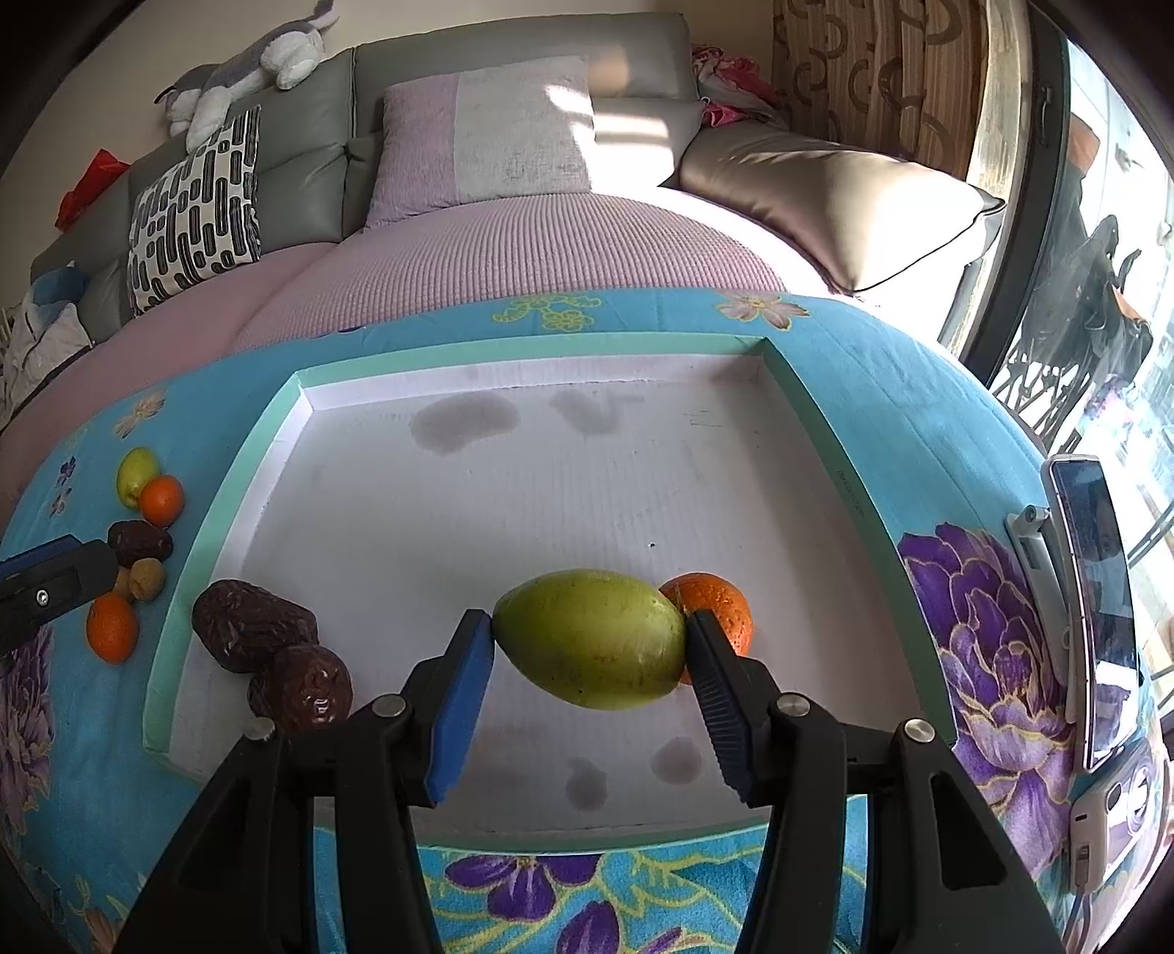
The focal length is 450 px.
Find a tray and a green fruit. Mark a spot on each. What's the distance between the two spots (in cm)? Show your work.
Tray: at (793, 382), depth ≈ 21.4 cm
Green fruit: at (591, 637), depth ≈ 10.4 cm
Offset across the image ≈ 14.5 cm
Depth offset = 21.4 − 10.4 = 11.0 cm
Distance = √(offset across the image² + depth offset²) = √(14.5² + 11.0²) = 18.2 cm
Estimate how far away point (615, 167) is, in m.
0.67
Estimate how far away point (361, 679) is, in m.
0.14
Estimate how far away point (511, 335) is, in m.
0.30
